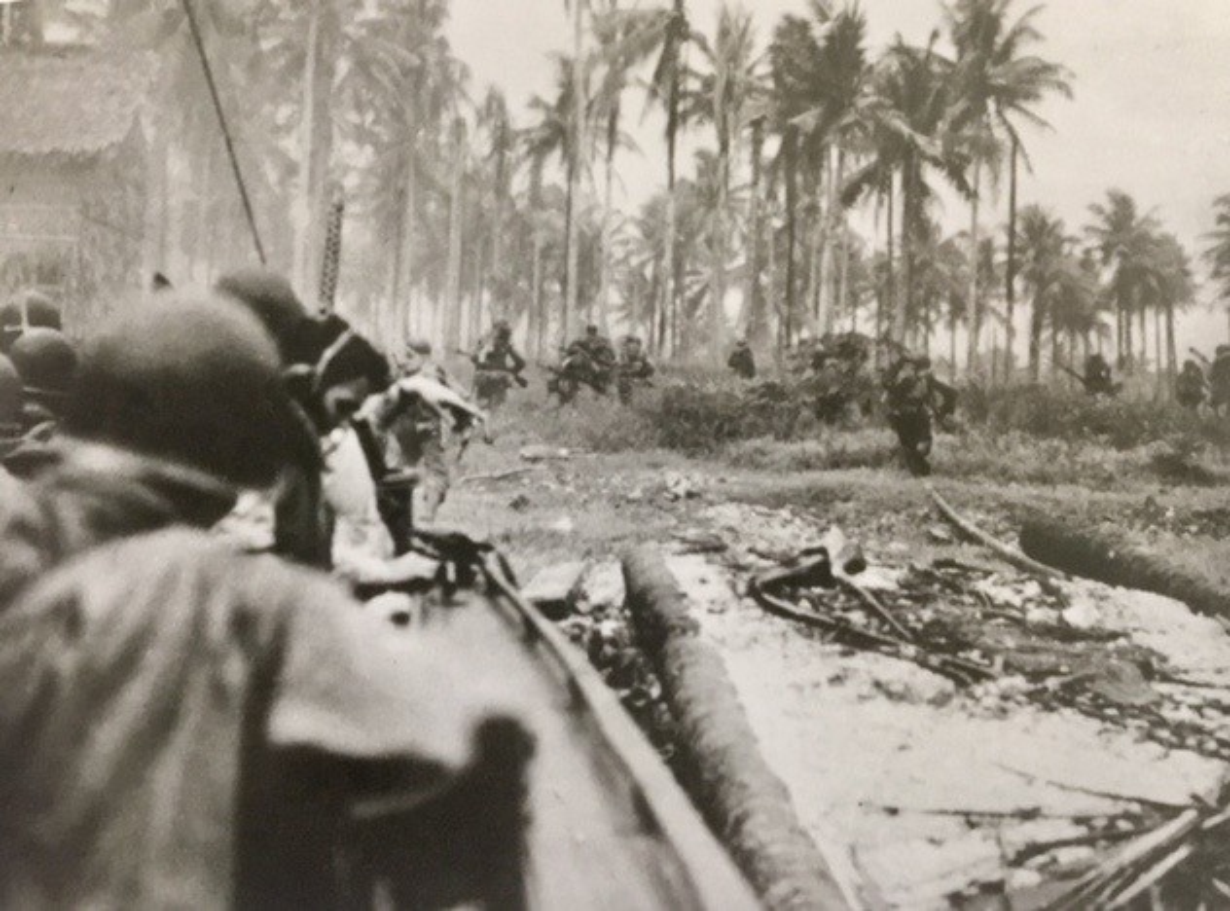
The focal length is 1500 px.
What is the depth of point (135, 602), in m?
1.55
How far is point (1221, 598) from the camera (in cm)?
232.6
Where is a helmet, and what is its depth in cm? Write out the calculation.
Pixel: (189, 392)
Endpoints: (82, 359), (304, 427)
Span in the image = sqrt((304 - 82)^2 + (427 - 359)^2) = 232 px
True span: about 26.0 cm
Distance = focal length * true span / span in the image = 1500 * 26.0 / 232 = 168.1 cm
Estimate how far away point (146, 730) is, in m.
1.57
